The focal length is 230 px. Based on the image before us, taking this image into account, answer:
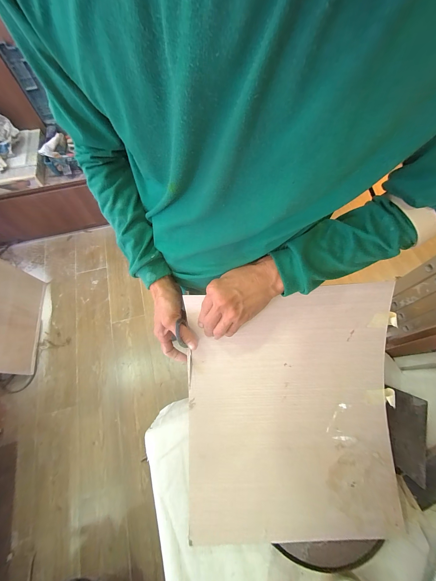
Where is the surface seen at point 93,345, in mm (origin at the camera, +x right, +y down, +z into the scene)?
(-718, 315, 1328)

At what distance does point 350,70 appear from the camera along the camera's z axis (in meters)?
0.137

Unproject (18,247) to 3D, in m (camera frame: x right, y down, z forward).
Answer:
(-1.418, -0.308, 1.638)

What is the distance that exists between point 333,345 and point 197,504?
1.101 feet

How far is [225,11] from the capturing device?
12.9 cm

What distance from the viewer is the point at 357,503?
0.364 m

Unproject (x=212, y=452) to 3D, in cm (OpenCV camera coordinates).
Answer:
(-1.0, 27.3, 38.9)

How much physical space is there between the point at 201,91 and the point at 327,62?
0.271 feet

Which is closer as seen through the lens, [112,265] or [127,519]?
[127,519]

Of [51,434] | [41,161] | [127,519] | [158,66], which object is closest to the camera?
[158,66]

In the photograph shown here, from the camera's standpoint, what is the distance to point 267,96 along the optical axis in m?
0.161

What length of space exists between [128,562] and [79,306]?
4.081 ft

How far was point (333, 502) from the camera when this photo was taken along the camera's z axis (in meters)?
0.362

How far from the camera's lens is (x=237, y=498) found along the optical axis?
370mm

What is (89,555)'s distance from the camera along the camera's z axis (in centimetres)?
96.3

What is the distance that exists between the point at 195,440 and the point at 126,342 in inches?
42.29

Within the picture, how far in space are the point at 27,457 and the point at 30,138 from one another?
69.07 inches

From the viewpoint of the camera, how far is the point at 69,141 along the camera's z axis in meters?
1.442

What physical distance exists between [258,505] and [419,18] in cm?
54.1

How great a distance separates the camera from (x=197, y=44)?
0.143 m

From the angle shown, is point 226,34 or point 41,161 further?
point 41,161

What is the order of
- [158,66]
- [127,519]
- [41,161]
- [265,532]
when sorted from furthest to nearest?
[41,161], [127,519], [265,532], [158,66]

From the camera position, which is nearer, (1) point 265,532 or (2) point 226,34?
(2) point 226,34
